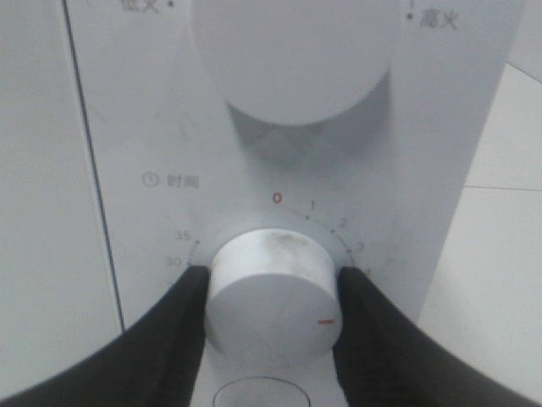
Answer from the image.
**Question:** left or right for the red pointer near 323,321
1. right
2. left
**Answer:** 1

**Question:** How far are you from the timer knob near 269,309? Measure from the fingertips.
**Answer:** 15 mm

